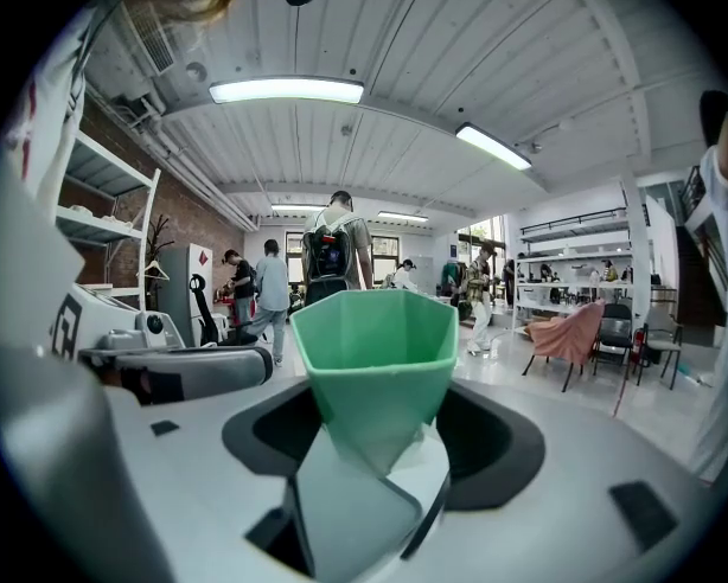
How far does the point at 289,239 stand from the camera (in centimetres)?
479.7

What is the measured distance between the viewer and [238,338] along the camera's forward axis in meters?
1.653

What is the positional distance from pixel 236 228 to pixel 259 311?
339.0cm

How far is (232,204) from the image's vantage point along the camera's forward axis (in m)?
2.868

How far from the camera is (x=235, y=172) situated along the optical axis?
7.832 ft

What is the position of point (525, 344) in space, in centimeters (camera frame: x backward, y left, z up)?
(-235.5, -277.1, -92.3)

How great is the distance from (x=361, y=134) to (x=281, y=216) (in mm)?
3547

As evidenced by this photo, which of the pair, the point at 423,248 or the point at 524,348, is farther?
the point at 423,248

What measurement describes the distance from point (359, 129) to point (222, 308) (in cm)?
327.7

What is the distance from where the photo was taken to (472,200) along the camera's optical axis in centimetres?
342.4

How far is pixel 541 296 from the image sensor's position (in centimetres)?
231.4

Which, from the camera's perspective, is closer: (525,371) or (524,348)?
(525,371)

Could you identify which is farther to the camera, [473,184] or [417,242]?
[417,242]

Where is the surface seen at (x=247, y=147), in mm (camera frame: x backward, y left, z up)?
(-1876, 1671, 2014)

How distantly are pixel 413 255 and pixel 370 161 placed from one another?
323.9 centimetres

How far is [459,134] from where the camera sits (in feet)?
4.325

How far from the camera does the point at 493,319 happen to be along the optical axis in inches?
149.89
